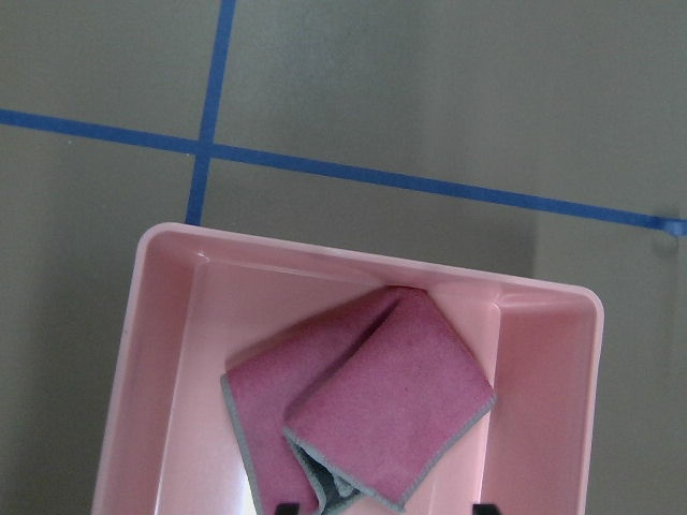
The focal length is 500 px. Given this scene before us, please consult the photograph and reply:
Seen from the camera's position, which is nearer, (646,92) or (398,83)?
(398,83)

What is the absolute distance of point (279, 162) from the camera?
0.355m

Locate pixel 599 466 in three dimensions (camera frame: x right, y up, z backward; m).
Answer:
(0.190, -0.157, -0.369)

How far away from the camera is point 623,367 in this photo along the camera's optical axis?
1.234 ft

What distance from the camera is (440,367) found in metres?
0.336

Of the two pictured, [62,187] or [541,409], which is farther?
[62,187]

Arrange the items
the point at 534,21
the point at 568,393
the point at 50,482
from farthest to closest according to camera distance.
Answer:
the point at 534,21
the point at 50,482
the point at 568,393

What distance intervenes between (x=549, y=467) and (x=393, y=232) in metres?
0.179

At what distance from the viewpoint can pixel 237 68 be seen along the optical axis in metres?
0.355

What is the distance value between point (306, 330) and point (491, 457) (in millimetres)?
158

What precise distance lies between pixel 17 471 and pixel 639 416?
0.440 m

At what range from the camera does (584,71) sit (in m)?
0.388

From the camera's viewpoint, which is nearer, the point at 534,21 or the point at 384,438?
the point at 384,438

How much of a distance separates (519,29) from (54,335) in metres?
0.403

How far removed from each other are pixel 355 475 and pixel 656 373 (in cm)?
24.5

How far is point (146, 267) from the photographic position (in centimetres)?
24.4

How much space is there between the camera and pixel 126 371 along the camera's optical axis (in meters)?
0.237

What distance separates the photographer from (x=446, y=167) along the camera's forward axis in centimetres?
36.9

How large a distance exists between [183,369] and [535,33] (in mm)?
361

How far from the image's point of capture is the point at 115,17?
1.136 feet

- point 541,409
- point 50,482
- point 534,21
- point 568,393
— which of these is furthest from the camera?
point 534,21

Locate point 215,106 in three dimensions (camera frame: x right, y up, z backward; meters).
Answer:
(-0.092, 0.106, -0.351)

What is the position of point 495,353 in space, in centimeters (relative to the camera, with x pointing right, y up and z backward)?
(10.9, -7.1, -36.1)
